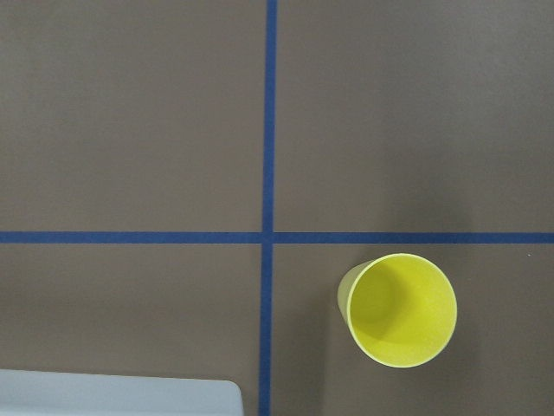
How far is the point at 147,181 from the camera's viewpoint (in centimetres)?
35.6

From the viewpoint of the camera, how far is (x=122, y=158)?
0.357 metres

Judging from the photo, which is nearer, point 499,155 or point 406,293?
point 406,293

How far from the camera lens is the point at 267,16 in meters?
0.376

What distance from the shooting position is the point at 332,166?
0.365 m

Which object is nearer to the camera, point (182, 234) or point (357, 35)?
point (182, 234)

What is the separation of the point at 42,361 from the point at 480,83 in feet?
1.521

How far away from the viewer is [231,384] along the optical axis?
0.340 m

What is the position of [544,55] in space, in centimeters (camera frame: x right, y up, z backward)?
(25.8, 14.9, -38.6)

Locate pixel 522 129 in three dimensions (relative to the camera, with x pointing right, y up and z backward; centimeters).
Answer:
(23.0, 7.6, -37.8)

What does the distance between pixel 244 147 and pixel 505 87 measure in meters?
0.253

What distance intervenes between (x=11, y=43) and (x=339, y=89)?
0.986 ft

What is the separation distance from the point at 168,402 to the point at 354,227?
0.715 ft

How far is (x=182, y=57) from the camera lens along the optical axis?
36.8 cm

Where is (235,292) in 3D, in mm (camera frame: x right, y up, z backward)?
(-37, -71, -351)

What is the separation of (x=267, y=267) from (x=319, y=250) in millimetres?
49

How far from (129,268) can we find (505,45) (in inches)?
16.00

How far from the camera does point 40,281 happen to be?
13.53 inches

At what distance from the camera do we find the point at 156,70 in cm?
36.6

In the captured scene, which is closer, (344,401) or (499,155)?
(344,401)

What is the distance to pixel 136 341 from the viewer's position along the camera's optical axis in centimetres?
34.3
